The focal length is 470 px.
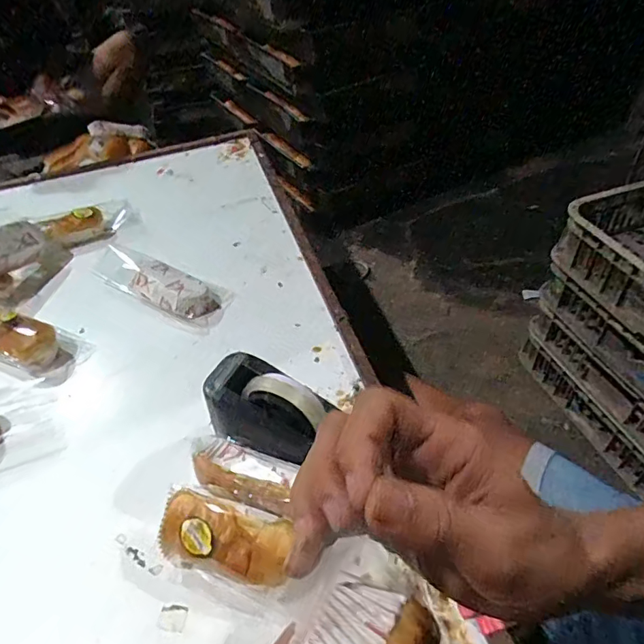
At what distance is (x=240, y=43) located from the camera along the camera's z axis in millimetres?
1216

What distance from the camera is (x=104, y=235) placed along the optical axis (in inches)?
34.58

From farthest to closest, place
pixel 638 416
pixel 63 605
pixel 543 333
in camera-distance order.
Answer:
pixel 543 333 → pixel 638 416 → pixel 63 605

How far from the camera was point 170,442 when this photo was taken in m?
0.57

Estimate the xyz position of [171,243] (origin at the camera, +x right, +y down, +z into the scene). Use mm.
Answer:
(-277, -144, 863)

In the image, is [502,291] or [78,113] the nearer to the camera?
[502,291]

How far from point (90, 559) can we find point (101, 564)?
1.3 cm

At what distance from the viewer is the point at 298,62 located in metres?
1.05

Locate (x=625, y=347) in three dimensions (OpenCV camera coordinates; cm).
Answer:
(44.8, 3.8, 69.4)

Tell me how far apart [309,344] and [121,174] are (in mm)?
693

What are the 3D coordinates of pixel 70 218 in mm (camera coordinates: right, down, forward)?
(-457, -189, 854)

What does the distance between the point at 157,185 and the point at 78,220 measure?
0.23 m

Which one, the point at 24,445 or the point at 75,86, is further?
the point at 75,86

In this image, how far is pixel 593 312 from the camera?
2.405ft

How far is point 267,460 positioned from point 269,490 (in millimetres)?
29

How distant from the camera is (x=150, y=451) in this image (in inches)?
21.94

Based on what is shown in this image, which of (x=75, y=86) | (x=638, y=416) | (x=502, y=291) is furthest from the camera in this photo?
(x=75, y=86)

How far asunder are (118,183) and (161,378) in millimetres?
590

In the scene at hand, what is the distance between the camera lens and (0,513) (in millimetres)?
506

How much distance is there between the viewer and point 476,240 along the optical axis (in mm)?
1105

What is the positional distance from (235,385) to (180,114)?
4.780 ft

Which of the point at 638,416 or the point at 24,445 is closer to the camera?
the point at 24,445

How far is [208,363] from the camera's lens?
0.64 m
